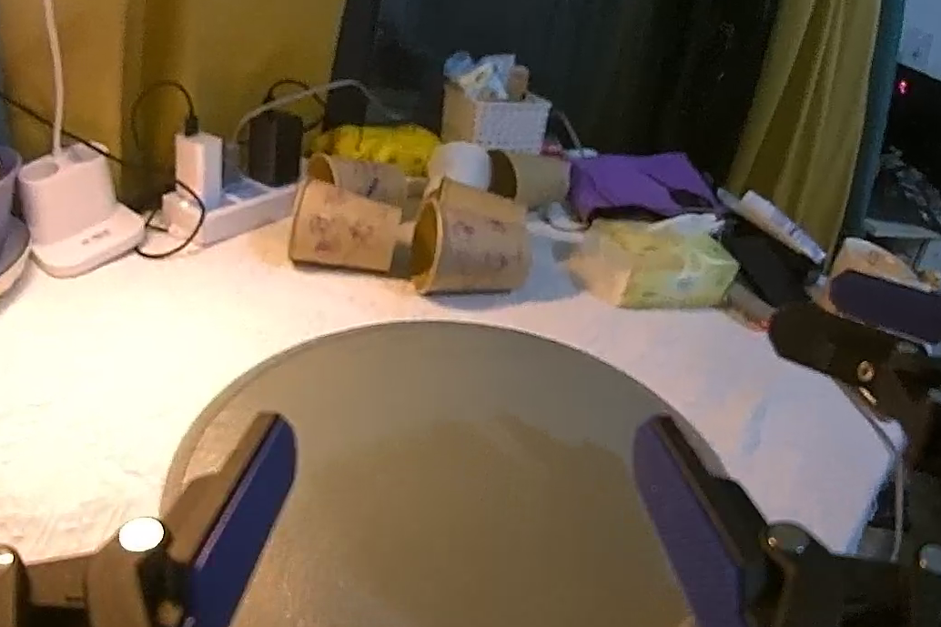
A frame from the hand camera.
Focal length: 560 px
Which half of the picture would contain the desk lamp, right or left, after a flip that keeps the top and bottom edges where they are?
right
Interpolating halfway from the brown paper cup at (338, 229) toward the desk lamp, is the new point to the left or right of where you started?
left
